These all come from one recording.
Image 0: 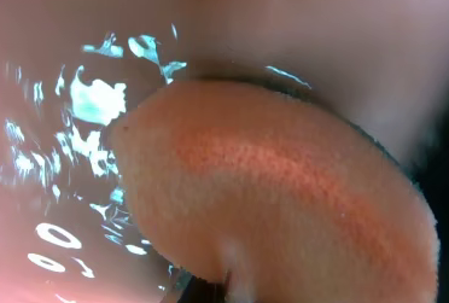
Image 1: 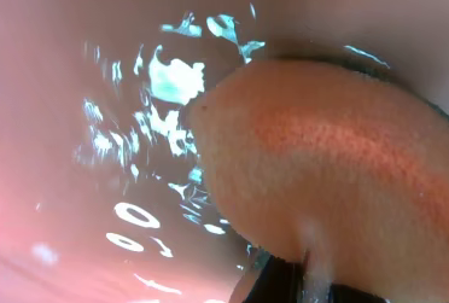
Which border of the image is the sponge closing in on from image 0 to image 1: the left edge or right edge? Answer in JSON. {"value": "right edge"}
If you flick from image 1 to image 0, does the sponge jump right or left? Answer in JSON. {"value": "left"}
